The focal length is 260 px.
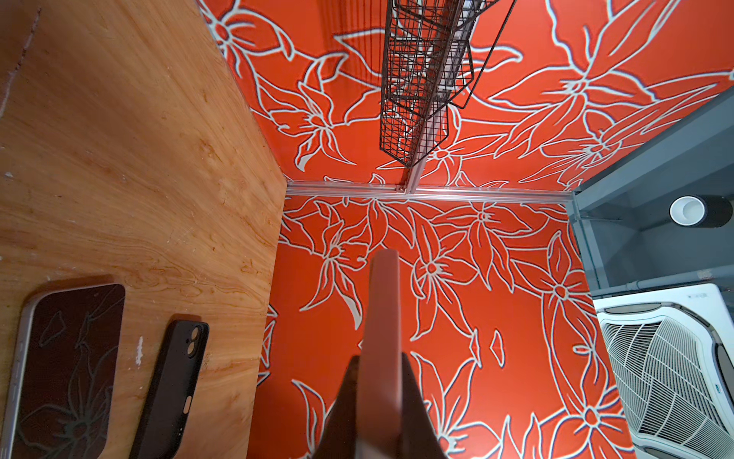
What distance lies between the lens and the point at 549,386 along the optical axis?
0.680 metres

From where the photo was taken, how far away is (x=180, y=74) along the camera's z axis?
331 millimetres

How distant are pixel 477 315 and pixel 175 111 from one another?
0.791 metres

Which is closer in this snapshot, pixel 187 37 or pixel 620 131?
pixel 187 37

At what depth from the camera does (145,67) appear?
27.9cm

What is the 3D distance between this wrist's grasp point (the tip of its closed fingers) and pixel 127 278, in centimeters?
30.3

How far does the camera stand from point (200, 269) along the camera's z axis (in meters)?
0.381

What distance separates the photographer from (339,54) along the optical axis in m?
0.458

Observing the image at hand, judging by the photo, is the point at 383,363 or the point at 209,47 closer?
the point at 383,363

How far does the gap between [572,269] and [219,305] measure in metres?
0.950

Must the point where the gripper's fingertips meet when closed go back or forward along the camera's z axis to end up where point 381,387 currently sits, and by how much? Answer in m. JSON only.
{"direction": "back", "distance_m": 0.030}

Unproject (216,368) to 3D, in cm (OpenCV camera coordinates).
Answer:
(-26.0, 23.0, 43.1)

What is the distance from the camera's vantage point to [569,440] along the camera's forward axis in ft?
2.100

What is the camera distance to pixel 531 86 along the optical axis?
0.504 m

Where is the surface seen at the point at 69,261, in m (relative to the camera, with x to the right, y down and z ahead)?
(-0.250, 0.031, 0.213)

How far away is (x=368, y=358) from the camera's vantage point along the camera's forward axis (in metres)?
0.069

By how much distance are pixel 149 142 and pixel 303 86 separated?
0.310 m

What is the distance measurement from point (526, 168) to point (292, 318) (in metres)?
0.786

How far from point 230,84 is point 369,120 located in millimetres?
287

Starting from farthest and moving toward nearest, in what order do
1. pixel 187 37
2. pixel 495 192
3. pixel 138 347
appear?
pixel 495 192 → pixel 187 37 → pixel 138 347

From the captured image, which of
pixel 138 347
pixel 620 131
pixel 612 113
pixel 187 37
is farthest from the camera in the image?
pixel 620 131

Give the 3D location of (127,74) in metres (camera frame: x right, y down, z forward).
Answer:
(-0.246, -0.139, 0.259)

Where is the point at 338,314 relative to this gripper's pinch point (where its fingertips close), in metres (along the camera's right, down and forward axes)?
(-0.092, 0.197, 0.641)

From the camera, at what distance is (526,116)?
56.9 centimetres

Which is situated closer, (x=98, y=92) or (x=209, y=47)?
(x=98, y=92)

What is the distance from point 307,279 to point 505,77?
26.39 inches

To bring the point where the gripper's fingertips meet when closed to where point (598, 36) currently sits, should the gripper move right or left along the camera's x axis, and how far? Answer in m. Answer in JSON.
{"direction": "right", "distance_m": 0.371}
